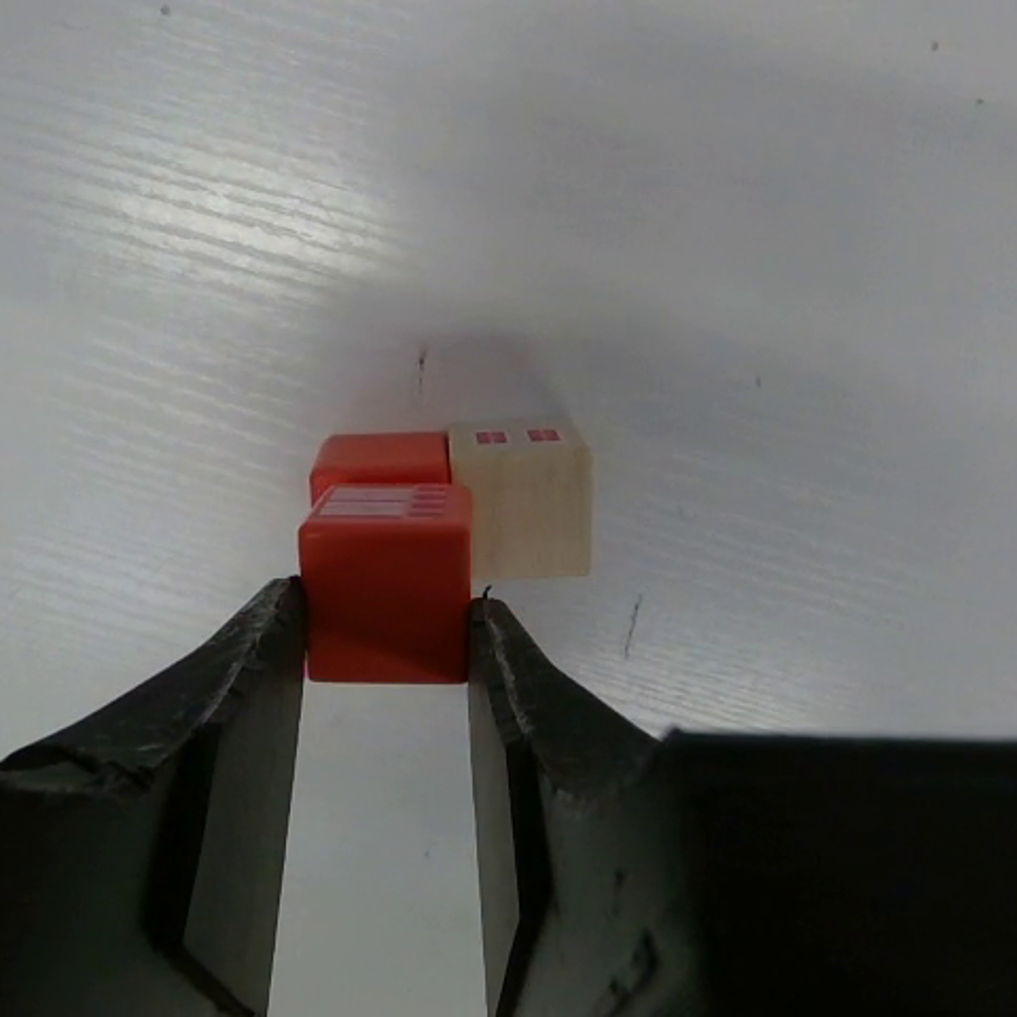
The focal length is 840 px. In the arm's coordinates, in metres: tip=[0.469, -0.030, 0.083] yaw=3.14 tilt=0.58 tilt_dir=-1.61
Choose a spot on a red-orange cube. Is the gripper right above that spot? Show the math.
Red-orange cube: at (386, 583)
Going straight down, the gripper lands at: (387, 609)
Gap right in the picture ~ 0.000 m
Gap up in the picture ~ 0.007 m
Picture right, in the arm's axes = (cos(yaw), sin(yaw)) = (cos(3.14), sin(3.14)) = (-1.000, 0.002)
Picture up, in the arm's axes = (-sin(yaw), cos(yaw)) = (-0.002, -1.000)
Move = gap right * picture right + gap up * picture up = 0.000 * (-1.000, 0.002) + 0.007 * (-0.002, -1.000) = (0.000, -0.007) m
Goal = tip + move = (0.469, -0.030) + (0.000, -0.007) = (0.469, -0.037) m
Distance to move = sqrt(0.000**2 + (-0.007)**2) = 0.007 m
Lined up (within 0.02 m)? 0.007 < 0.02, so yes
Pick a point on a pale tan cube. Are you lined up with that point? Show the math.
Pale tan cube: at (522, 501)
Going straight down, the gripper lands at: (387, 609)
Gap right in the picture ~ 0.028 m
Gap up in the picture ~ 0.011 m
Picture right, in the arm's axes = (cos(yaw), sin(yaw)) = (cos(3.14), sin(3.14)) = (-1.000, 0.002)
Picture up, in the arm's axes = (-sin(yaw), cos(yaw)) = (-0.002, -1.000)
Move = gap right * picture right + gap up * picture up = 0.028 * (-1.000, 0.002) + 0.011 * (-0.002, -1.000) = (-0.028, -0.011) m
Goal = tip + move = (0.469, -0.030) + (-0.028, -0.011) = (0.441, -0.041) m
Distance to move = sqrt((-0.028)**2 + (-0.011)**2) = 0.030 m
Lined up (within 0.02 m)? 0.030 >= 0.02, so no
